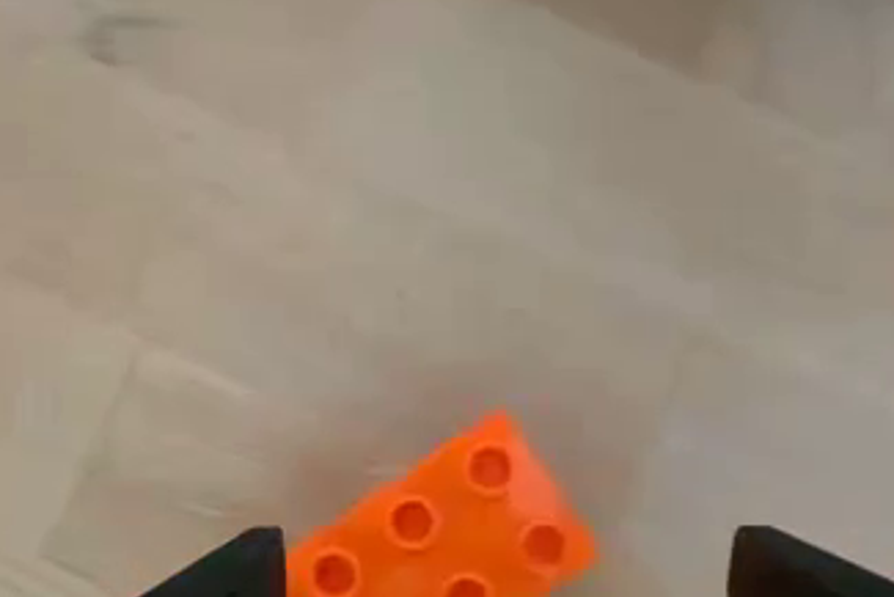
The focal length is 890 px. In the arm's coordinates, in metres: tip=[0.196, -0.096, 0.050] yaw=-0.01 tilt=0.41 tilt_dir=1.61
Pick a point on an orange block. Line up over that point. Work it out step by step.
Orange block: at (424, 579)
Going straight down, the gripper lands at: (493, 537)
Gap right in the image ≈ -0.010 m
Gap up in the image ≈ -0.006 m
Image right, in the arm's axes = (cos(yaw), sin(yaw)) = (cos(-0.01), sin(-0.01)) = (1.000, -0.010)
Image up, in the arm's axes = (-sin(yaw), cos(yaw)) = (0.010, 1.000)
Move = gap right · image right + gap up · image up = -0.010 · (1.000, -0.010) + (-0.006) · (0.010, 1.000) = (-0.010, -0.006) m
New position = tip + move = (0.196, -0.096) + (-0.010, -0.006) = (0.186, -0.102) m
Length of the move = √((-0.010)² + (-0.006)²) = 0.012 m
Lined up before moving (within 0.02 m)? 0.012 < 0.02, so yes
